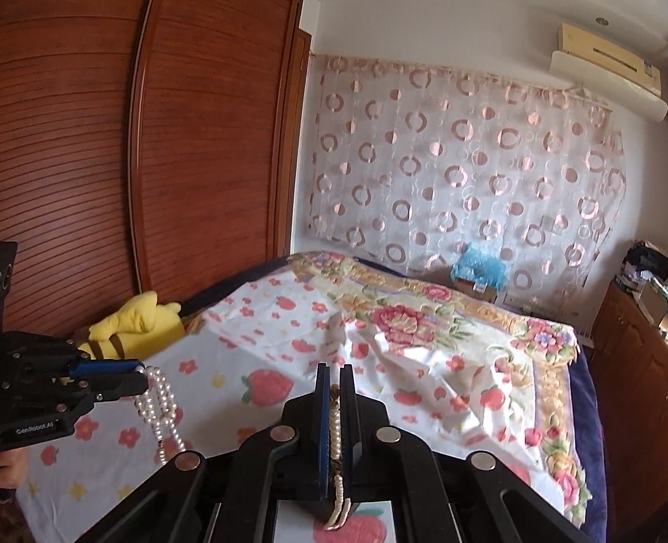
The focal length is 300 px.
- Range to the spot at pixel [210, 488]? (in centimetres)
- 5.7 centimetres from the camera.
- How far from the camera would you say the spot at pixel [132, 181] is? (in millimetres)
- 733 millimetres.
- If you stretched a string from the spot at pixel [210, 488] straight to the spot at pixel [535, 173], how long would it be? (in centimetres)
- About 210.1 centimetres, straight-line.
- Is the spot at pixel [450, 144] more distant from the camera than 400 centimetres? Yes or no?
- No
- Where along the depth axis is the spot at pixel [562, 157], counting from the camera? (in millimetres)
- The depth is 1412 millimetres.
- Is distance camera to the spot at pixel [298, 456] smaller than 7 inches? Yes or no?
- Yes
